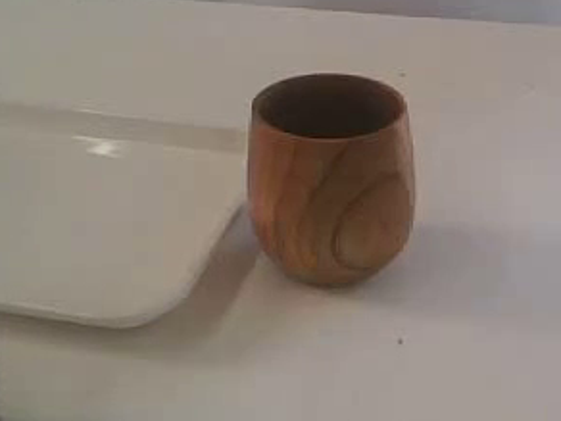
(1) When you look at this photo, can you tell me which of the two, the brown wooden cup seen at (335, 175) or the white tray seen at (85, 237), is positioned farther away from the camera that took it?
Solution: That's the white tray.
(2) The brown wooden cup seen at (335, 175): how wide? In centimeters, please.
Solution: My estimate is 7.3 centimeters.
